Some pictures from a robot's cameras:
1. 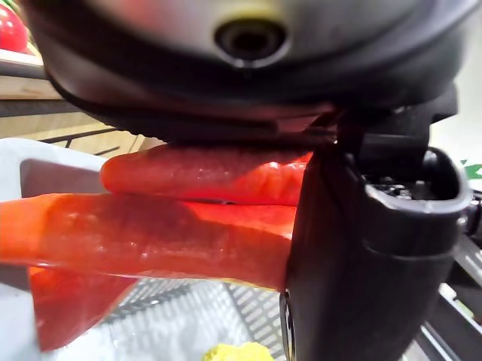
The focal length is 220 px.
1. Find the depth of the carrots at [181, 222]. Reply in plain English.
It's 88mm away.
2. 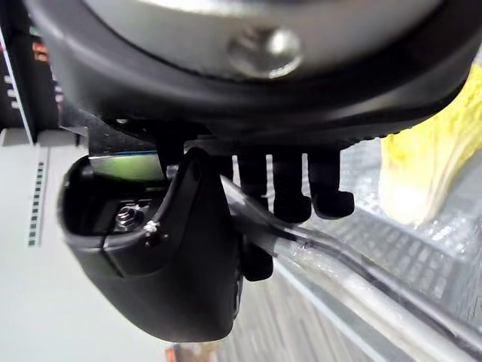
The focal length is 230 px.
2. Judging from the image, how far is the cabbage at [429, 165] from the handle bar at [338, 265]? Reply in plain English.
Around 196mm, point to point.
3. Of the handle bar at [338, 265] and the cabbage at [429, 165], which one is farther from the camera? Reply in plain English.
Probably the cabbage.
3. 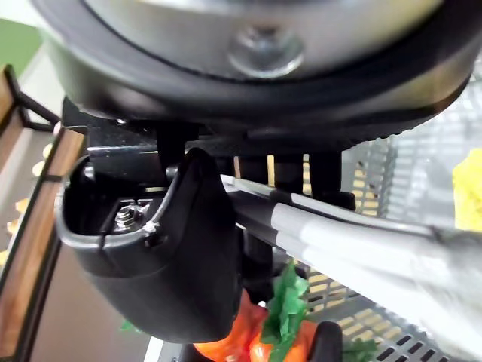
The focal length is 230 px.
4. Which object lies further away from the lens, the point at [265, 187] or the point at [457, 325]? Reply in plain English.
The point at [265, 187] is deeper.
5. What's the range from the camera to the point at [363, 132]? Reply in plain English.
67mm, roughly.
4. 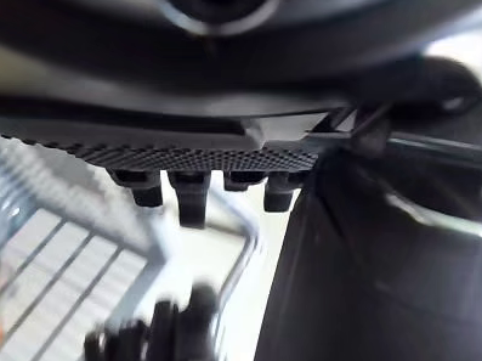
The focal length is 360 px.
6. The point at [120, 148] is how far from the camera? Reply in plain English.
It's roughly 77mm from the lens.
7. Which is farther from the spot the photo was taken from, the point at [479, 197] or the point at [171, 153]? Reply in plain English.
Probably the point at [171, 153].
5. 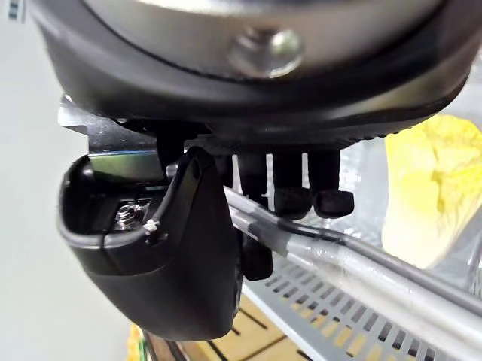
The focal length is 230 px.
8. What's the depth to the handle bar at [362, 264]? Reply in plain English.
Depth: 69mm.
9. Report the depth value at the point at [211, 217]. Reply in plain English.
The camera is 69mm from the point at [211, 217].
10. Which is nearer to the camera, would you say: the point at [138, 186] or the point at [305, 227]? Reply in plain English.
The point at [138, 186] is closest.
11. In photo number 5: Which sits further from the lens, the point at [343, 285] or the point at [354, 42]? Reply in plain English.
The point at [343, 285], I'd say.
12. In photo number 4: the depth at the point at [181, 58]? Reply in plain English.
Around 54mm.
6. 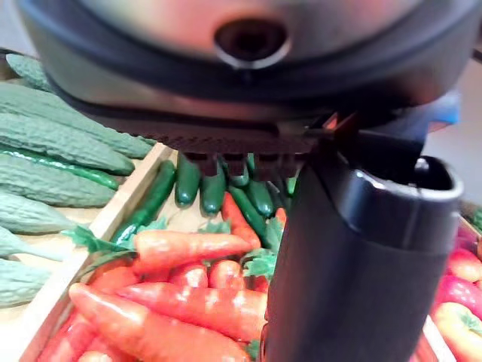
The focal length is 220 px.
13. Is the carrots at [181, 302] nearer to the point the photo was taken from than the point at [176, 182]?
Yes.
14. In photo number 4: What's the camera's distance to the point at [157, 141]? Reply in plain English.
72mm, roughly.
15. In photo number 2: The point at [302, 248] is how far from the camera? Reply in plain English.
The depth is 84mm.
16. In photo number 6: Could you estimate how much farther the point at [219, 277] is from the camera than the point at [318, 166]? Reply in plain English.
It's 197mm deeper.
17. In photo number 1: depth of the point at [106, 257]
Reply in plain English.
Somewhere near 91mm.
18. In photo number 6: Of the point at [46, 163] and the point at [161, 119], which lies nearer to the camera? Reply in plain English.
That's the point at [161, 119].
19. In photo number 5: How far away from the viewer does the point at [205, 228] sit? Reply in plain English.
I'd estimate 65mm.
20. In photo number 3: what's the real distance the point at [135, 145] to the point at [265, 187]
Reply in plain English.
approx 53mm
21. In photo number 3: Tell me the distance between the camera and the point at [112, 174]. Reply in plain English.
64mm, roughly.
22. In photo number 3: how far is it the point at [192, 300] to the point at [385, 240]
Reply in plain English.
That's roughly 58mm.
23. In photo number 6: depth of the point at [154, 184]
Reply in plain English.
That's 349mm.
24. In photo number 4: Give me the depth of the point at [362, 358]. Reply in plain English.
Maybe 77mm.
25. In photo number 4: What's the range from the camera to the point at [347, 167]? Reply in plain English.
That's 69mm.
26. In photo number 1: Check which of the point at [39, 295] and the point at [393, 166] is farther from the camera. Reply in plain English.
The point at [39, 295].
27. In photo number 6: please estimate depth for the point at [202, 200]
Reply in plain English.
Estimated at 366mm.
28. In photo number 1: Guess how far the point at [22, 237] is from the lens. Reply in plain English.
83mm.
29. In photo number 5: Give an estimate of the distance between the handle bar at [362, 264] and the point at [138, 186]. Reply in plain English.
~70mm
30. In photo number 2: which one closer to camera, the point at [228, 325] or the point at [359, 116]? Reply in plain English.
Looks like the point at [359, 116].
